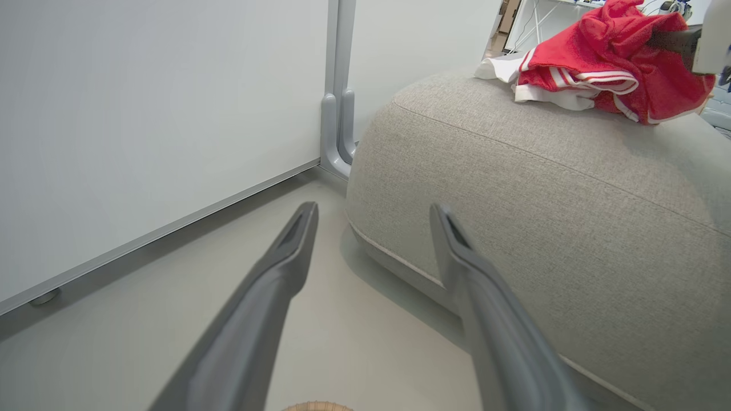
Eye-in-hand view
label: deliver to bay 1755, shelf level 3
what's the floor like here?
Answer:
plain, smooth and light grey
How far is the point at (97, 96) from me, looking through this camera (centimeters)?
Answer:
Estimated at 31.2cm.
How far away does the point at (665, 363) sit from the point where this was shot (centimeters)?
Answer:
About 26.2cm from the camera.
In this photo, does the spot at (599, 63) lie less than 13cm from the point the shot was taken from?
Answer:
Nope.
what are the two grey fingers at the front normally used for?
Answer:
gripping and picking things up
Depth of the point at (609, 34) from the viewer (centimeters)?
Answer:
About 29.4cm from the camera.
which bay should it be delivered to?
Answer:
it should be delivered to bay 1755.
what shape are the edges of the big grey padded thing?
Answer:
rounded
